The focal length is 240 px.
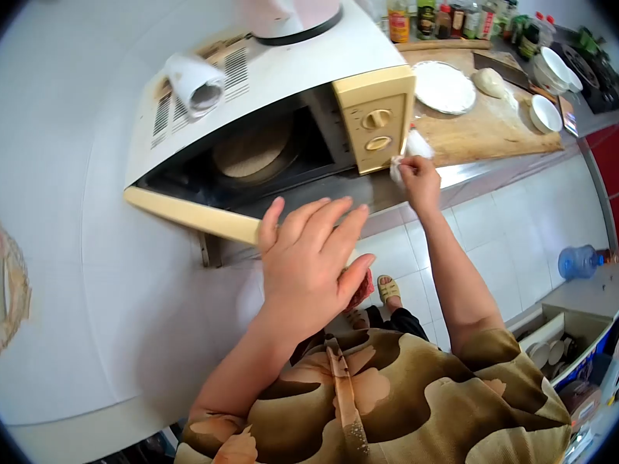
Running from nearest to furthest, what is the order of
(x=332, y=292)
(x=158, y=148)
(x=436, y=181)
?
(x=332, y=292) → (x=158, y=148) → (x=436, y=181)

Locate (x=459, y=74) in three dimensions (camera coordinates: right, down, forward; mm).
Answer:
(414, -435, 452)

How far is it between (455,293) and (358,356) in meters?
0.167

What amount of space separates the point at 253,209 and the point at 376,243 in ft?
4.251

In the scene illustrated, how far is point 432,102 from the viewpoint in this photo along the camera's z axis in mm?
477

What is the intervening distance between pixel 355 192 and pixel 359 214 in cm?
32.3

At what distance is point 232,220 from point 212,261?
389mm

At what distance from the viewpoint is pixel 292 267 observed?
0.200 metres

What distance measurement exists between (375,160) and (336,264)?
12.28 inches

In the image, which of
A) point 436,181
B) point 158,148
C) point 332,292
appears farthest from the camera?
point 436,181

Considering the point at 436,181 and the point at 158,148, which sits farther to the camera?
the point at 436,181

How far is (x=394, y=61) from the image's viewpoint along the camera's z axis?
22.4cm

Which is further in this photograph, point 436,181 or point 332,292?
point 436,181

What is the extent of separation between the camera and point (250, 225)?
24.3cm

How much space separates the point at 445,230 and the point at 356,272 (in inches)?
8.20

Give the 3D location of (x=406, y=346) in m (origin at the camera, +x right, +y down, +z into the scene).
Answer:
(0.117, 0.139, 0.246)

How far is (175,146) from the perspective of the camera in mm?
303

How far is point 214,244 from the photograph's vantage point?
60.8cm

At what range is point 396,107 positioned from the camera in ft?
0.925

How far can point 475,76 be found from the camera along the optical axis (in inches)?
17.68

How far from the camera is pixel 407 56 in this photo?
515mm

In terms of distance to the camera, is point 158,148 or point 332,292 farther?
point 158,148

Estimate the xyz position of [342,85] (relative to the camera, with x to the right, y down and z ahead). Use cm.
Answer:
(3.8, -17.0, 23.8)
